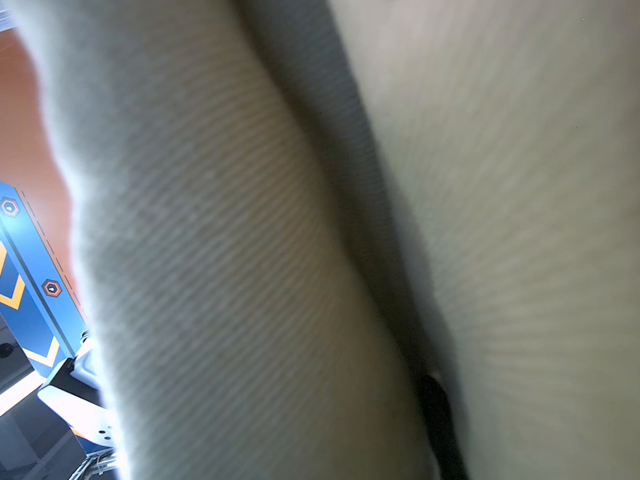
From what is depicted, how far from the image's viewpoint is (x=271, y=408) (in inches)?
2.30

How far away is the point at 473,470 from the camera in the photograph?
0.06 metres

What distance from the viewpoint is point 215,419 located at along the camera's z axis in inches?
2.25

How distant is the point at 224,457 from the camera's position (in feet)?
0.19

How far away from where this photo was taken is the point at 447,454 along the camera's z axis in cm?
6.7
